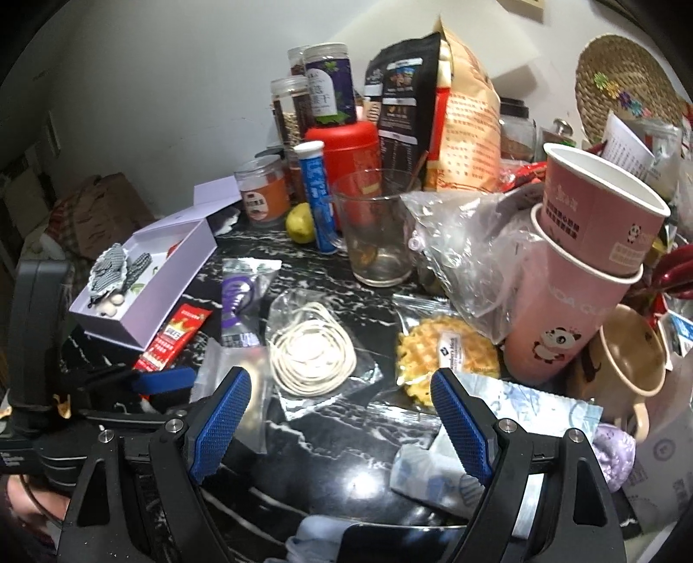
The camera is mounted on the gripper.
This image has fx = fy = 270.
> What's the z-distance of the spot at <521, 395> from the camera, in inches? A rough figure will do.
5in.
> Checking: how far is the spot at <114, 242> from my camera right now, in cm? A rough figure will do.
70cm.
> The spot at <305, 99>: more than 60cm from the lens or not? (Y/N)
N.
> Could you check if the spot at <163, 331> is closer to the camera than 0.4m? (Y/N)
Y.
